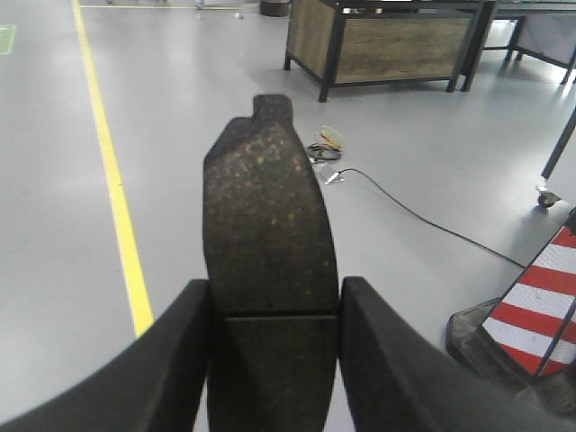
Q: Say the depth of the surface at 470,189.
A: approximately 2199 mm
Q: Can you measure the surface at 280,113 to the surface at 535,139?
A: approximately 3109 mm
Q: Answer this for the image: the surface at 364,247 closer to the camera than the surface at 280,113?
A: no
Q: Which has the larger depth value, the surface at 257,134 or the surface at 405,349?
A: the surface at 257,134
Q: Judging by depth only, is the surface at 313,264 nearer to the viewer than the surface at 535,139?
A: yes
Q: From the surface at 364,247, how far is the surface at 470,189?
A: approximately 798 mm
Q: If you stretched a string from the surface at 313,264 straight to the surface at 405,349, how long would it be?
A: approximately 34 mm
